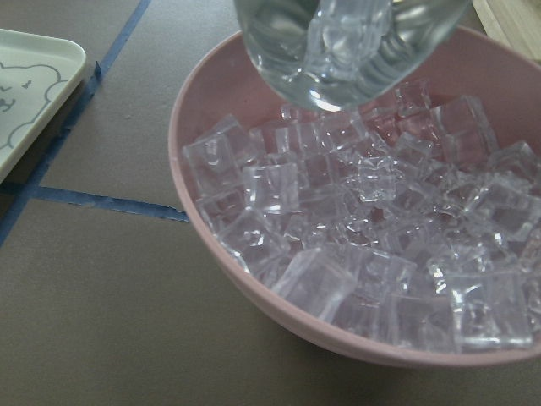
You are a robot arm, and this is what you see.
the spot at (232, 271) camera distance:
13.7 centimetres.
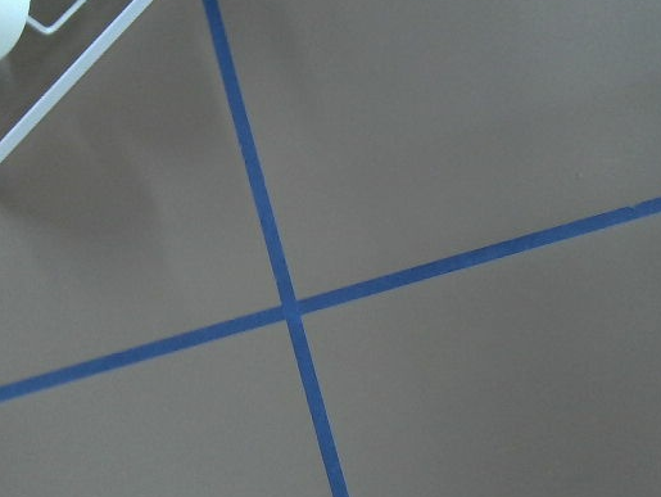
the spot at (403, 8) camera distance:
40.4 centimetres.
